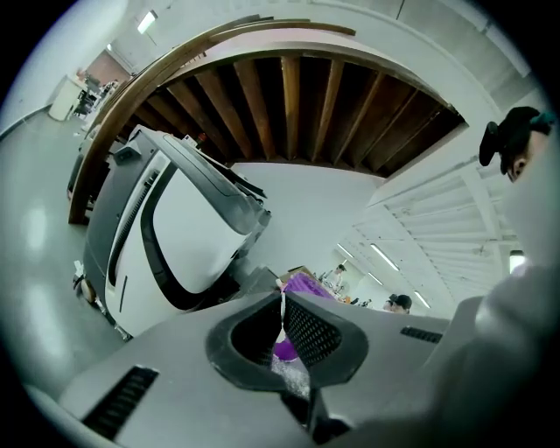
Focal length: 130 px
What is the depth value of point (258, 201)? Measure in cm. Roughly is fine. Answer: 58
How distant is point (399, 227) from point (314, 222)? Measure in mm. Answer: 1929
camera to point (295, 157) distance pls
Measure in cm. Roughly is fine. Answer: 156
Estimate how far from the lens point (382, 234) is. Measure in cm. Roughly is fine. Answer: 266
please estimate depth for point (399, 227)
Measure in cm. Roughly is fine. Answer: 200
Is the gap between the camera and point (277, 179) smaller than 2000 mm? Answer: Yes
